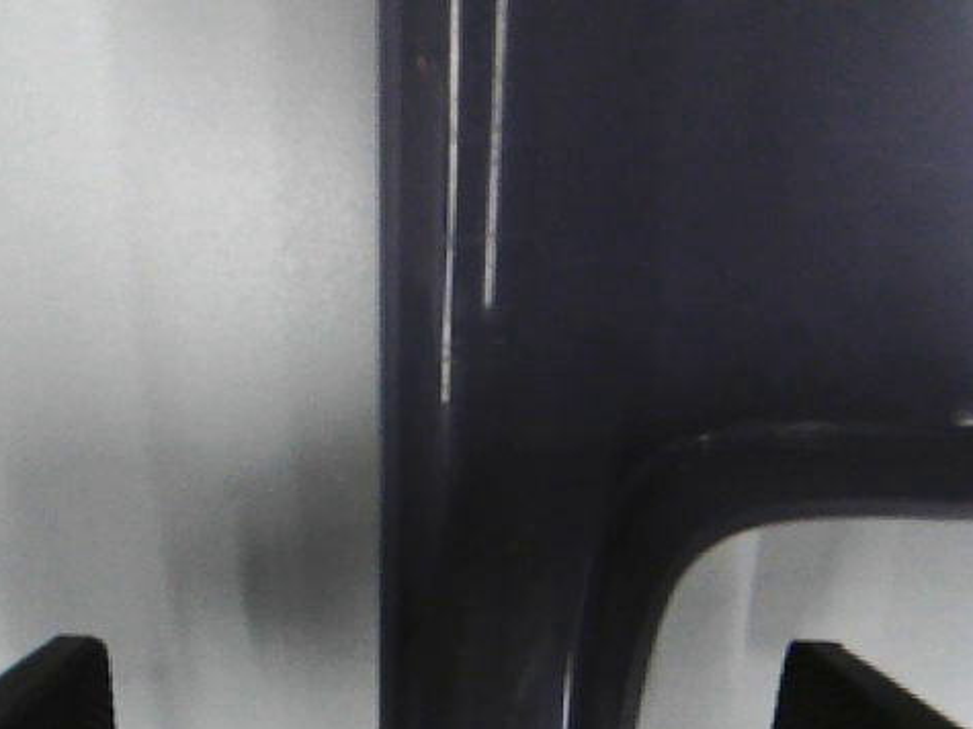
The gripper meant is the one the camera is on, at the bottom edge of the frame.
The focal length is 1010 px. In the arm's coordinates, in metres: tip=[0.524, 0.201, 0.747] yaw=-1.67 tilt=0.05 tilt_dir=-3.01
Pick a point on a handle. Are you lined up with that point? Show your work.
Handle: at (484, 617)
Going straight down, the gripper lands at: (445, 639)
Error right in the picture ≈ 0.005 m
Error up in the picture ≈ 0.003 m
Picture right, in the arm's axes = (cos(yaw), sin(yaw)) = (cos(-1.67), sin(-1.67)) = (-0.099, -0.995)
Picture up, in the arm's axes = (-sin(yaw), cos(yaw)) = (0.995, -0.099)
Move = error right × picture right + error up × picture up = 0.005 × (-0.099, -0.995) + 0.003 × (0.995, -0.099) = (0.002, -0.005) m
New position = tip + move = (0.524, 0.201) + (0.002, -0.005) = (0.526, 0.196) m
Length of the move = √(0.002² + (-0.005)²) = 0.005 m
Lined up (within 0.02 m)? 0.005 < 0.02, so yes
